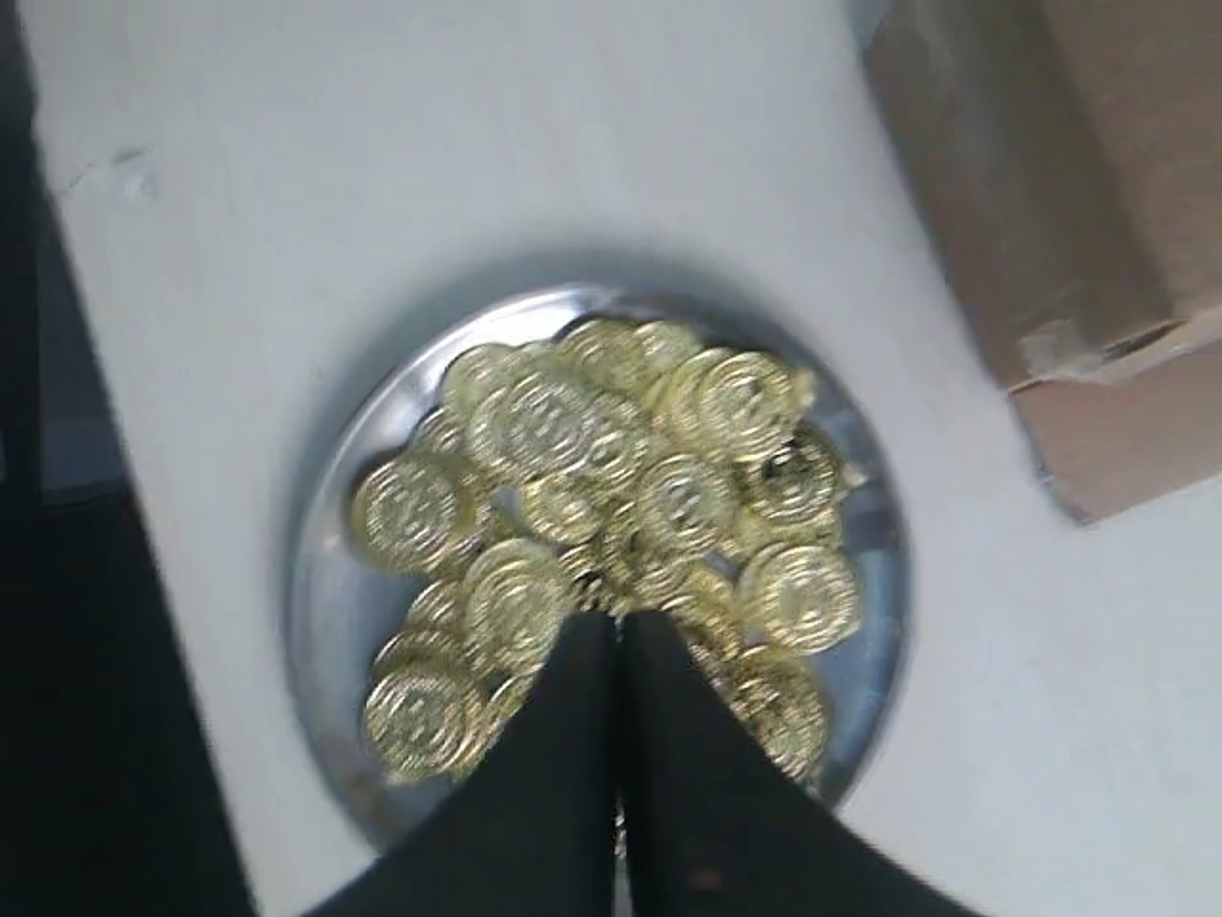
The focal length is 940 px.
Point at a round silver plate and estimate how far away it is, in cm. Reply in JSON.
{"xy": [346, 610], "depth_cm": 31.1}
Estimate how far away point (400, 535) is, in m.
0.310
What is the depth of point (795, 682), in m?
0.309
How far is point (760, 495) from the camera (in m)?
0.317
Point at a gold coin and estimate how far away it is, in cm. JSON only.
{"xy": [684, 495], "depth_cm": 31.7}
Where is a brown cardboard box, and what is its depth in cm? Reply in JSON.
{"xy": [1054, 123], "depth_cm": 24.1}
